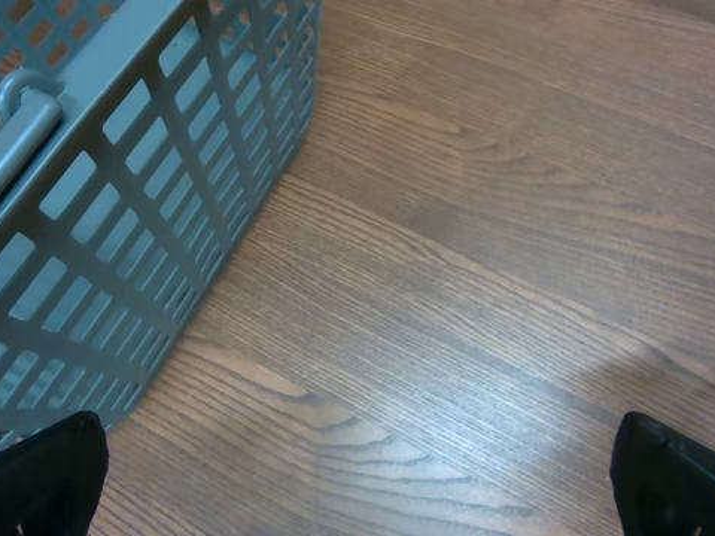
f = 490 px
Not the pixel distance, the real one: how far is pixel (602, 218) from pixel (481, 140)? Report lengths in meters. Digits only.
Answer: 0.129
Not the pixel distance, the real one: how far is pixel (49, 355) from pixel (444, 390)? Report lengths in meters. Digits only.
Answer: 0.268
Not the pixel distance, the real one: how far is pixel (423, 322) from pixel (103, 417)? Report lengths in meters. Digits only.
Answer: 0.241
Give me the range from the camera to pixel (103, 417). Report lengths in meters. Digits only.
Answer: 0.309
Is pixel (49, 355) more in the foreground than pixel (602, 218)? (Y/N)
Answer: Y
